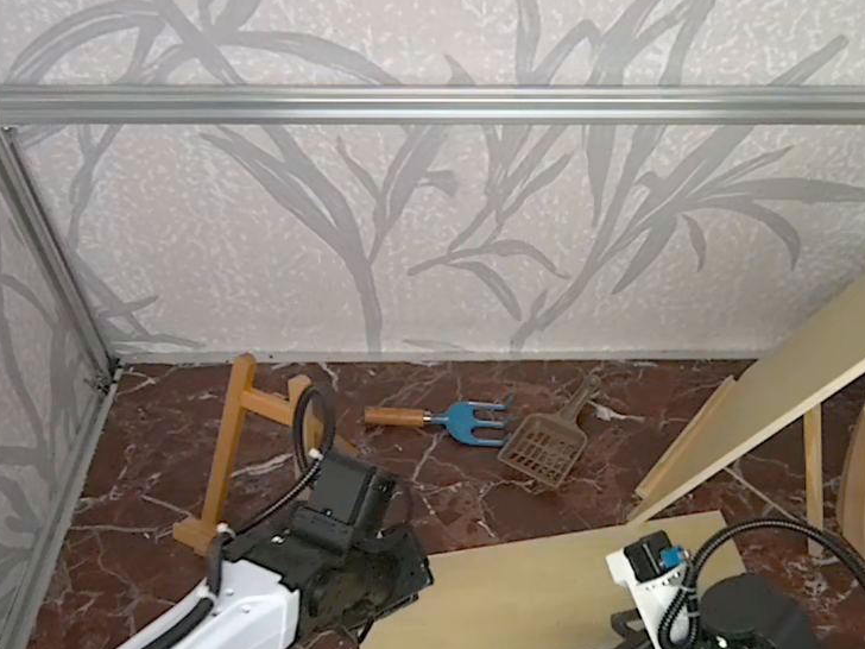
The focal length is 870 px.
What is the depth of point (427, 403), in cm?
118.3
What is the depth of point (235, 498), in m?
1.087
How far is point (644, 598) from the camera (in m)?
0.693
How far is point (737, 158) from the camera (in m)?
1.043
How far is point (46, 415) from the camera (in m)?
1.142
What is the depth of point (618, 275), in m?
1.174
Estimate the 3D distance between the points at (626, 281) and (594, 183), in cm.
16.5
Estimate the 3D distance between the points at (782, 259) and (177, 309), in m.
0.821
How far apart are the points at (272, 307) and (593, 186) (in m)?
0.465
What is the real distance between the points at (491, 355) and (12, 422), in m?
0.622
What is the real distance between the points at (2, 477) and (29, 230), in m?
0.300
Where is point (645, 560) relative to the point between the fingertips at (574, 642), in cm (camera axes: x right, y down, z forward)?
4.5, -8.6, -9.6
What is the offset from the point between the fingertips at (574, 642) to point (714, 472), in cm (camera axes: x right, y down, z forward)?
13.6, -14.8, 4.6
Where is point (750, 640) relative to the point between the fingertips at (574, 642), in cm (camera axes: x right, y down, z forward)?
9.7, -4.6, -19.0
